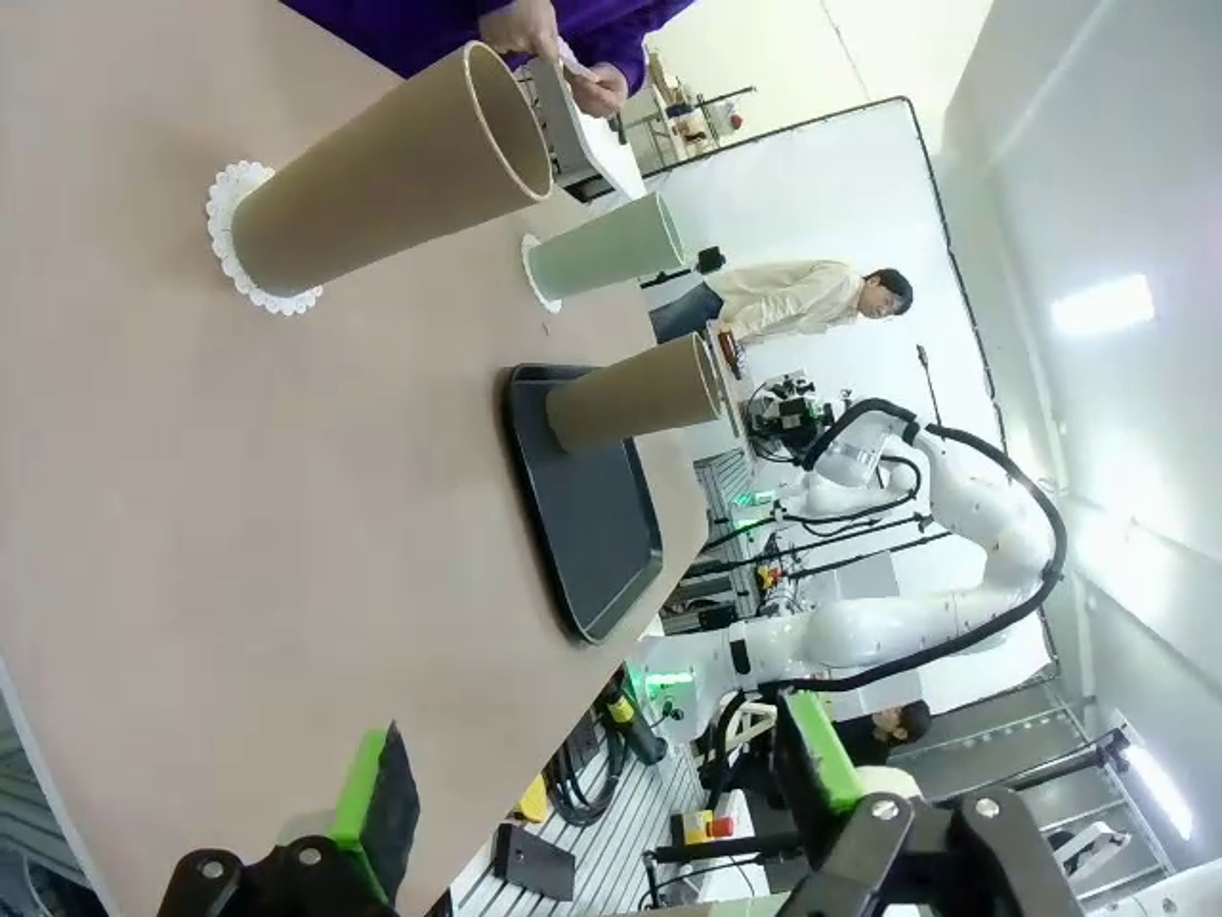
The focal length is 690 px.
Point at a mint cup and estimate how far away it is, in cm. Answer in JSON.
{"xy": [611, 247], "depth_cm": 70.1}
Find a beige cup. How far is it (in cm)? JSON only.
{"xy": [382, 174], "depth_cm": 27.7}
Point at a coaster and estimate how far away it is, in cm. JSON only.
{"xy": [226, 203], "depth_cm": 30.9}
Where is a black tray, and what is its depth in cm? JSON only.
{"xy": [594, 518], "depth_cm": 72.4}
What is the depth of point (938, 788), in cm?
324.5
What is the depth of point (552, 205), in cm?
89.5
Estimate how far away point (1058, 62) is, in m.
2.44
